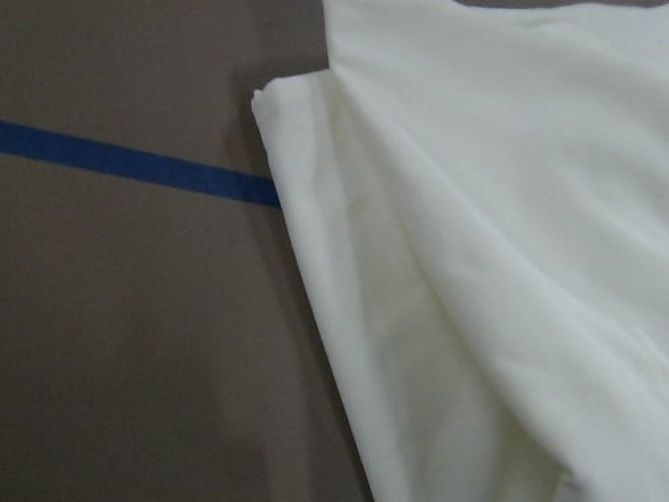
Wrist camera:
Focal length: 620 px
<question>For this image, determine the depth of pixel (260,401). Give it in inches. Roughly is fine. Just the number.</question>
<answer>7</answer>
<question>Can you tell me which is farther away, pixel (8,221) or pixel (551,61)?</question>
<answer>pixel (551,61)</answer>
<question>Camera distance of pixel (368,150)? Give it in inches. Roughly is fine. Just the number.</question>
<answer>8</answer>
